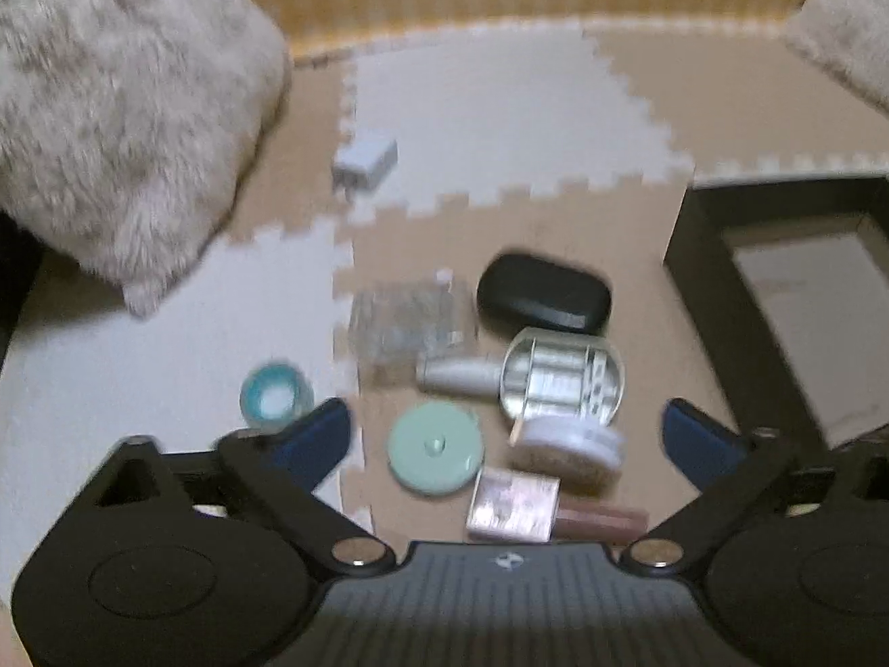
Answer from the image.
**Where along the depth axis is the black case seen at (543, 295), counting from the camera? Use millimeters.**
around 286mm

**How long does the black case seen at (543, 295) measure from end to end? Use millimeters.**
around 77mm

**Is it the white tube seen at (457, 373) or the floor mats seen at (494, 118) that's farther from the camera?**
the floor mats

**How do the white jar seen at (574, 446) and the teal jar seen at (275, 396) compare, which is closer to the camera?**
the white jar

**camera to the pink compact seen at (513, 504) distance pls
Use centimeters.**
around 22.0cm

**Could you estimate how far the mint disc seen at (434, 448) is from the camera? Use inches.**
around 9.7in

